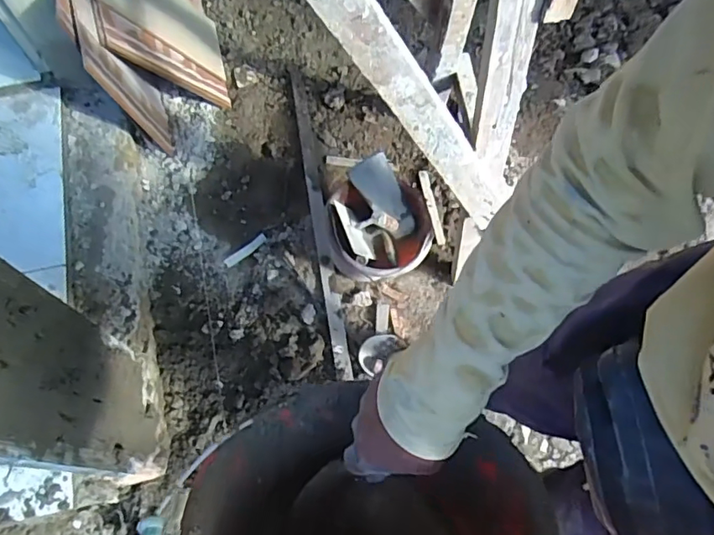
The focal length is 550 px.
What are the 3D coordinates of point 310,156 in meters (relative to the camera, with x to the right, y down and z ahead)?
(-0.128, -0.299, 1.472)

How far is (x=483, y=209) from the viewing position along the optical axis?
101.6 cm

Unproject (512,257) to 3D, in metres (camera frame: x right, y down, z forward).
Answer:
(0.103, -0.007, 0.370)

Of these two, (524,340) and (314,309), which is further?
(314,309)

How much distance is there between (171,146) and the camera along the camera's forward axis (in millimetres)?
1468

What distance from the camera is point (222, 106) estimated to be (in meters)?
1.538

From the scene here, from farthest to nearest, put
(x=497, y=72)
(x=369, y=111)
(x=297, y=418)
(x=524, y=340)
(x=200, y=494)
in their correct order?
(x=369, y=111) > (x=497, y=72) > (x=297, y=418) > (x=200, y=494) > (x=524, y=340)

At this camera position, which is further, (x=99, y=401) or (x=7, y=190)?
(x=7, y=190)

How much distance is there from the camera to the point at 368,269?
117.4cm

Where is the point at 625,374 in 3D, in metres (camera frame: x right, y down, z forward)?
(0.230, 0.092, 0.483)

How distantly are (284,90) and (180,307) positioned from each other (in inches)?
27.36

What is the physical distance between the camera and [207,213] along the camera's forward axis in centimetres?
142.2

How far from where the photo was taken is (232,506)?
500mm

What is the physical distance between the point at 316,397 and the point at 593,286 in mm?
290

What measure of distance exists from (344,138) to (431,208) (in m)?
0.309

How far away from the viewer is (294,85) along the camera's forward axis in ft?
5.194

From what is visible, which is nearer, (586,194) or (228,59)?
(586,194)

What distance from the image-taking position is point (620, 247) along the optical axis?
356mm

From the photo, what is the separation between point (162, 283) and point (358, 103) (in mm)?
739

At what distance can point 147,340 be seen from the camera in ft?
3.983

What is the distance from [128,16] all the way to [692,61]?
4.496 ft

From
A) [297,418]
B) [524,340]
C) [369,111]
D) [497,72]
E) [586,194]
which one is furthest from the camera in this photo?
[369,111]

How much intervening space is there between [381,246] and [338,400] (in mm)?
726
